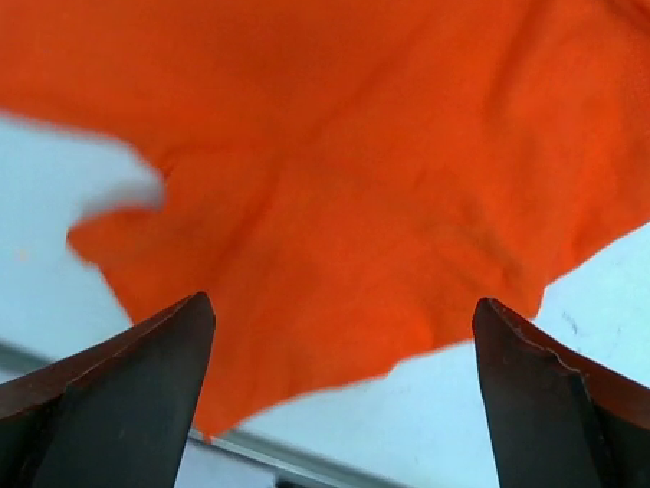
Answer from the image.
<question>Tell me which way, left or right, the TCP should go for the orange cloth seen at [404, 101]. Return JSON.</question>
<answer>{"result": "right"}</answer>
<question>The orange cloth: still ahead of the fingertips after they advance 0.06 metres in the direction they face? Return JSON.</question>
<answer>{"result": true}</answer>
